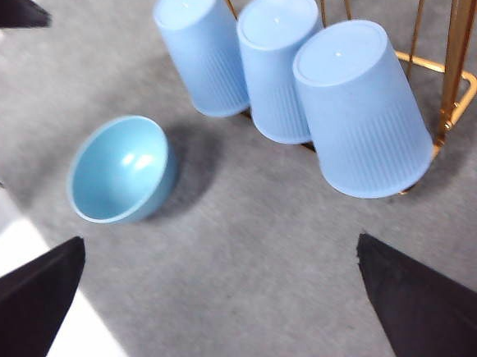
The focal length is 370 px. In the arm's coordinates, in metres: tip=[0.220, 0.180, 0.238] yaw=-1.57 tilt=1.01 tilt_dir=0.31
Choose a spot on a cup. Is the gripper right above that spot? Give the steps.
Cup: at (372, 139)
Going straight down, the gripper lands at: (340, 332)
Offset right in the image ≈ 0.054 m
Offset up in the image ≈ 0.093 m
Image right, in the arm's axes = (cos(yaw), sin(yaw)) = (cos(-1.57), sin(-1.57)) = (0.001, -1.000)
Image up, in the arm's axes = (-sin(yaw), cos(yaw)) = (1.000, 0.001)
Move = offset right * image right + offset up * image up = 0.054 * (0.001, -1.000) + 0.093 * (1.000, 0.001) = (0.093, -0.054) m
Goal = tip + move = (0.220, 0.180) + (0.093, -0.054) = (0.313, 0.126) m
Length of the move = sqrt(0.093^2 + (-0.054)^2) = 0.108 m
Lined up (within 0.02 m)? 0.108 >= 0.02, so no
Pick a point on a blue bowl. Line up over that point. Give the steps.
Blue bowl: at (124, 170)
Going straight down, the gripper lands at: (340, 332)
Offset right in the image ≈ -0.209 m
Offset up in the image ≈ 0.178 m
Image right, in the arm's axes = (cos(yaw), sin(yaw)) = (cos(-1.57), sin(-1.57)) = (0.001, -1.000)
Image up, in the arm's axes = (-sin(yaw), cos(yaw)) = (1.000, 0.001)
Move = offset right * image right + offset up * image up = -0.209 * (0.001, -1.000) + 0.178 * (1.000, 0.001) = (0.178, 0.209) m
Goal = tip + move = (0.220, 0.180) + (0.178, 0.209) = (0.398, 0.389) m
Length of the move = sqrt(0.178^2 + 0.209^2) = 0.275 m
Lined up already (within 0.02 m)? 0.275 >= 0.02, so no
